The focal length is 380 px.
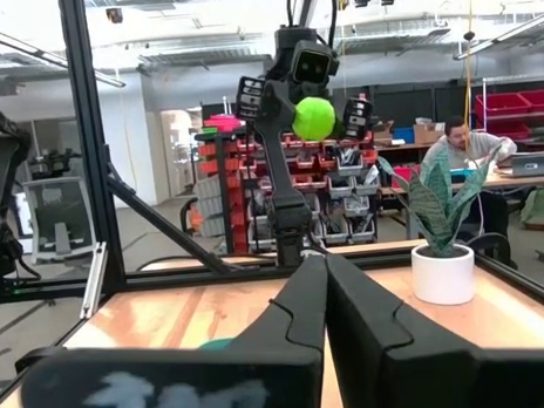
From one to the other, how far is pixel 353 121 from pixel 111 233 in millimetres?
514

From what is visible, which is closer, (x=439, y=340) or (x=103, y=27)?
(x=439, y=340)

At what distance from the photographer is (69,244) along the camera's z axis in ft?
9.752

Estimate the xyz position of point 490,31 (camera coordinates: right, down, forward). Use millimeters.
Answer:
(2619, -2071, 4449)

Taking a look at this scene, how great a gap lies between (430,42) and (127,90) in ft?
12.559

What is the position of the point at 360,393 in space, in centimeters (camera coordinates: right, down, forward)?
(1.7, 3.5, 7.1)

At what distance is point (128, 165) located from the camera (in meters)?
4.922

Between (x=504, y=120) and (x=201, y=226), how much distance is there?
123.22 inches

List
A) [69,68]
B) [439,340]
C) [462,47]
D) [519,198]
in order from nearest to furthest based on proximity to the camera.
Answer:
[439,340] < [69,68] < [519,198] < [462,47]

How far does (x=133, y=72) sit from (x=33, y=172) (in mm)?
1981

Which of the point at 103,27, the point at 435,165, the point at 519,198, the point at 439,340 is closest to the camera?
the point at 439,340

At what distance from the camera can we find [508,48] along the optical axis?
14.948ft

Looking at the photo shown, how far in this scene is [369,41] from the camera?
4568mm

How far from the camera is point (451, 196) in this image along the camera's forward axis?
1.892 ft

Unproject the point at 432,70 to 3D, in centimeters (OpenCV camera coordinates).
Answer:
(198.4, -164.9, 464.8)

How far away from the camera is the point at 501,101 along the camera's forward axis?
3.708 m

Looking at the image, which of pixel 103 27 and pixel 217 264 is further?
pixel 103 27

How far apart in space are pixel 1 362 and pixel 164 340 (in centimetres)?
220.8

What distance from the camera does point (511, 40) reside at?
4.545 m

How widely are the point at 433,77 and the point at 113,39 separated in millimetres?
3841

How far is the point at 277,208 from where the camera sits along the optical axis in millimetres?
747

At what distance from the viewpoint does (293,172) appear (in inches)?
90.63

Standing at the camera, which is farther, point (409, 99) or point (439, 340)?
point (409, 99)
